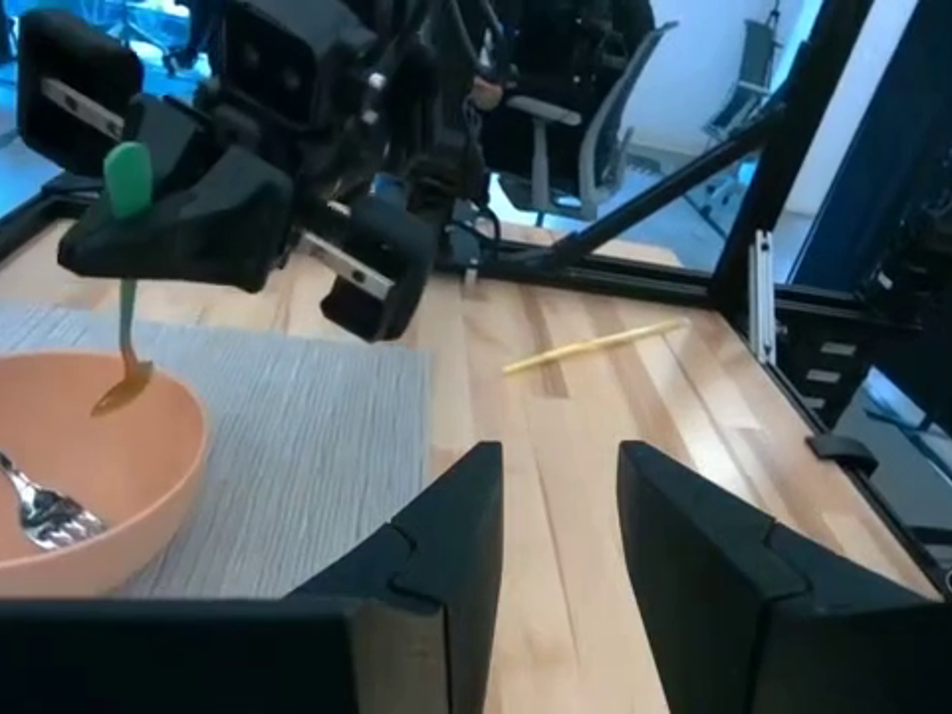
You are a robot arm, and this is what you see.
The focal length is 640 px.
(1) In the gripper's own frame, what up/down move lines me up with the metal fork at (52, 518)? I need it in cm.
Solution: 11.9 centimeters down
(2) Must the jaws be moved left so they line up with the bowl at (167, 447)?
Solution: Yes
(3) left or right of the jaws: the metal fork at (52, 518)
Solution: Left
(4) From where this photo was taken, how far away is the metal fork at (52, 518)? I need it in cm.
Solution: 30.6 centimeters
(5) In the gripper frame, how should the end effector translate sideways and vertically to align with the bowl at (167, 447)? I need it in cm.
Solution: 19.1 centimeters left, then 10.2 centimeters down
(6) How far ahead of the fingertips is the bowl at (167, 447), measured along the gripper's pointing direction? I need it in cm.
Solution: 20.6 centimeters
